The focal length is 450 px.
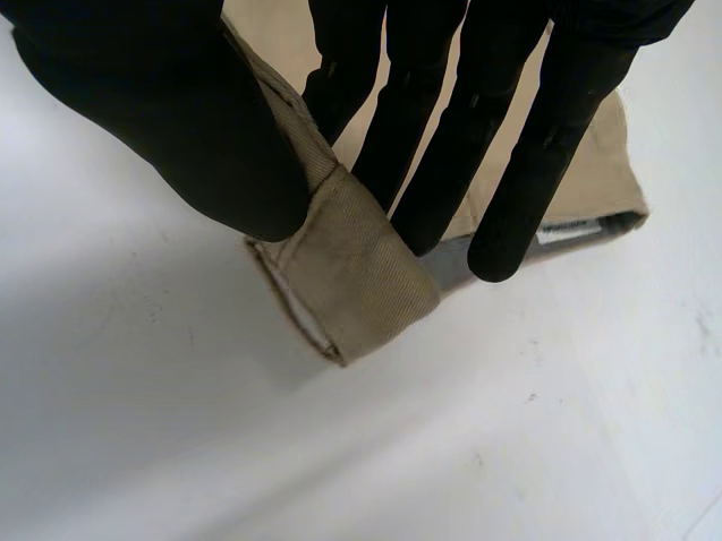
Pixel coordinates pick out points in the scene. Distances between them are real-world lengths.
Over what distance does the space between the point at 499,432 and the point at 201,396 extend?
16.6 centimetres

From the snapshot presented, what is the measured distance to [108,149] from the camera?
0.195 metres

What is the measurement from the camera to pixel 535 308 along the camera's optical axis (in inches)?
11.45

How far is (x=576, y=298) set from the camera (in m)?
0.311

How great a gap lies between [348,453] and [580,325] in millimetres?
189

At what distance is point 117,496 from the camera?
0.170 metres

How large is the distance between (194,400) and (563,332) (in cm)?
23.3

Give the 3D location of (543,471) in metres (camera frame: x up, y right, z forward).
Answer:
(-0.119, 0.108, 0.264)

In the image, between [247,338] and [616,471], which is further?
[616,471]

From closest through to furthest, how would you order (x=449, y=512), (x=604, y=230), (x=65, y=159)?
1. (x=65, y=159)
2. (x=449, y=512)
3. (x=604, y=230)

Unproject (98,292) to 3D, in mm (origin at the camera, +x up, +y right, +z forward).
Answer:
(-9, -108, 182)

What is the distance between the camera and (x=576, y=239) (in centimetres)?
32.6

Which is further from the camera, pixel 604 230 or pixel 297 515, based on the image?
pixel 604 230

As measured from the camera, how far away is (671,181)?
406 millimetres

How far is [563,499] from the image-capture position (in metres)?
0.266

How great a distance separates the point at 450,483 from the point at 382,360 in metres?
0.075

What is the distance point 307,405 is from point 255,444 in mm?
29

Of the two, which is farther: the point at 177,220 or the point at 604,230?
the point at 604,230

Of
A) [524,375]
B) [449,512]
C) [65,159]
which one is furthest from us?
[524,375]

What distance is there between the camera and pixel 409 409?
23.4 cm

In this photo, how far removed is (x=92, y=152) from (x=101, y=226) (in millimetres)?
34

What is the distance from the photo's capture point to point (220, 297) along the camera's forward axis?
0.204m

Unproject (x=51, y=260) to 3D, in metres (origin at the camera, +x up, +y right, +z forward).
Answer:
(0.004, -0.124, 0.177)
